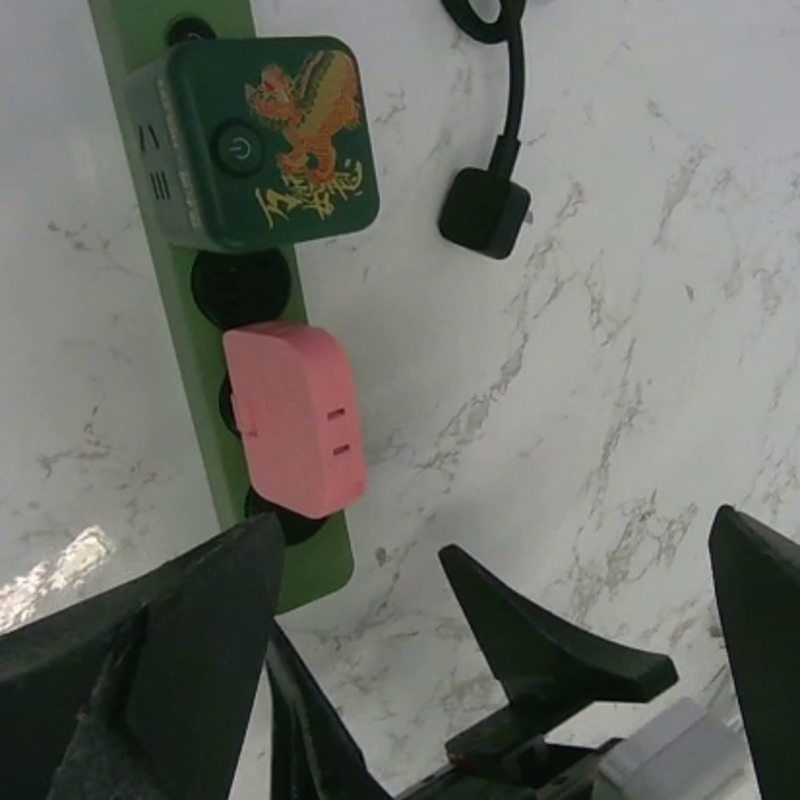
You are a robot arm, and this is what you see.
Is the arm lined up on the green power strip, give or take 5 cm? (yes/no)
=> No.
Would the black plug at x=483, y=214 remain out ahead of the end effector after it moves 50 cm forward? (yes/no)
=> No.
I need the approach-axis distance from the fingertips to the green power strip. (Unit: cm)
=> Roughly 17.8 cm.
